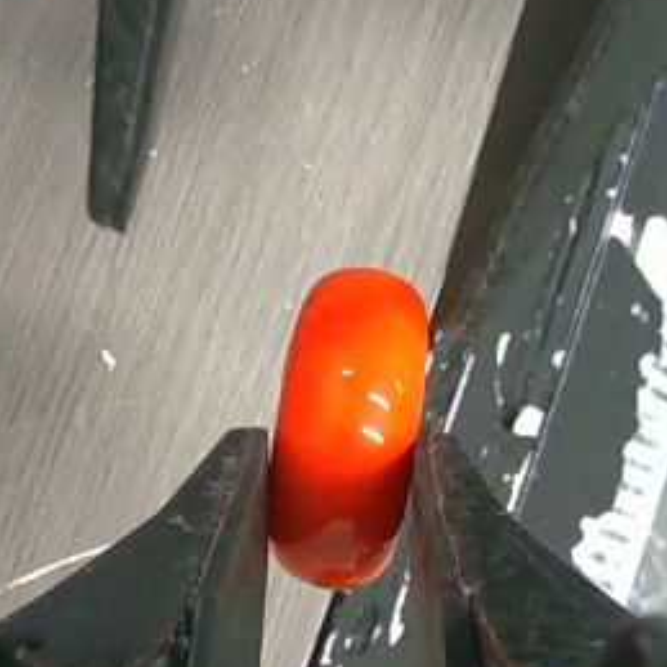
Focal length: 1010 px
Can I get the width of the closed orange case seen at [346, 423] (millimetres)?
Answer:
Roughly 20 mm.
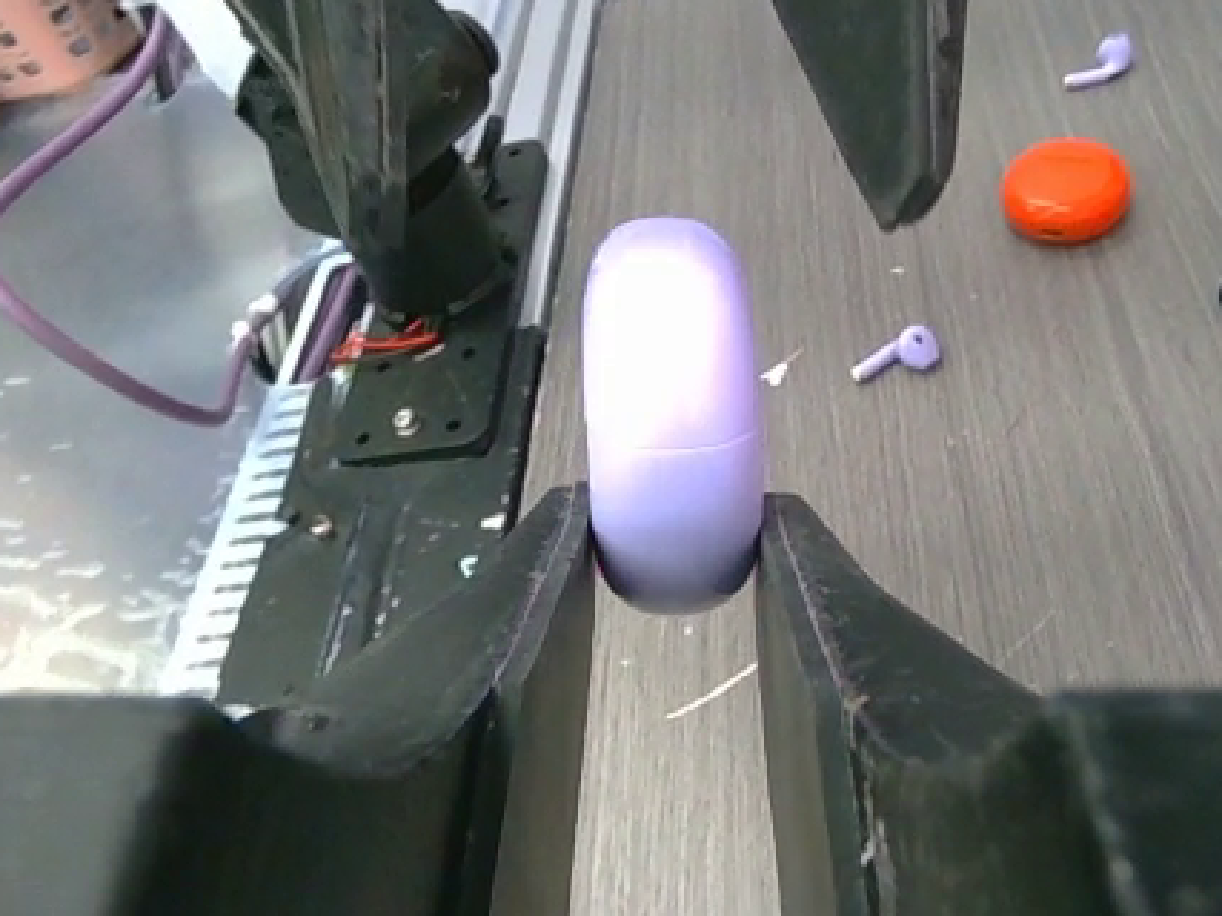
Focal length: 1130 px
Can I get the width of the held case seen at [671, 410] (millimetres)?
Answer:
Roughly 19 mm.
